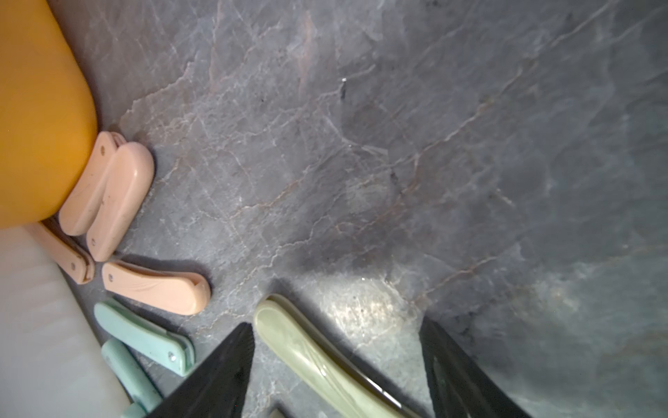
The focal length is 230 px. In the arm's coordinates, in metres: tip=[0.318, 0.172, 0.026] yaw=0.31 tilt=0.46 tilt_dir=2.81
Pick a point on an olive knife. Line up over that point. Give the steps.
Olive knife: pixel (310, 361)
Going straight down, the gripper lands at: (345, 318)
Gap right in the image ≈ -0.015 m
Gap up in the image ≈ -0.019 m
Image right, in the arm's axes = (cos(yaw), sin(yaw)) = (cos(0.31), sin(0.31)) = (0.952, 0.305)
Image up, in the arm's axes = (-sin(yaw), cos(yaw)) = (-0.305, 0.952)
Move = gap right × image right + gap up × image up = -0.015 × (0.952, 0.305) + (-0.019) × (-0.305, 0.952) = (-0.008, -0.023) m
New position = tip + move = (0.318, 0.172) + (-0.008, -0.023) = (0.310, 0.149) m
Distance to move = √((-0.008)² + (-0.023)²) = 0.024 m
Lined up before the move (within 0.02 m)? 0.024 ≥ 0.02, so no
